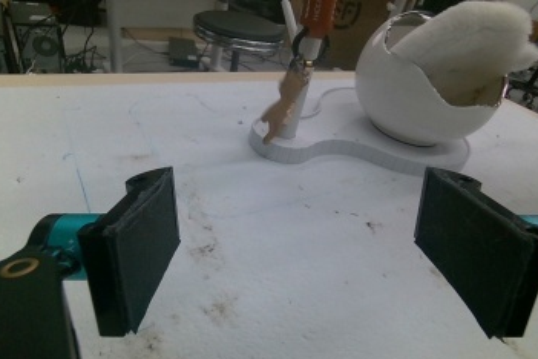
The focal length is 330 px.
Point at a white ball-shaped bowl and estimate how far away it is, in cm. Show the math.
Position in the image: (410, 111)
Edges: (367, 44), (476, 129)
Apparent span = sqrt((476 - 367)**2 + (129 - 44)**2) = 138 px
True span ~ 12.5 cm
Depth = focal length * true span / apparent span = 330 * 12.5 / 138 = 29.9 cm
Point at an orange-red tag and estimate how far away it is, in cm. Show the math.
Position in the image: (316, 19)
Edges: (301, 19), (331, 19)
Apparent span = 331 - 301 = 30 px
True span ~ 2.2 cm
Depth = focal length * true span / apparent span = 330 * 2.2 / 30 = 24.2 cm
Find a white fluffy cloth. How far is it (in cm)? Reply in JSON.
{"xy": [469, 46], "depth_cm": 25.8}
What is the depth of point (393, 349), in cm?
16.9
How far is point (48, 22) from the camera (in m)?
1.346
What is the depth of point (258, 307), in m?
0.173
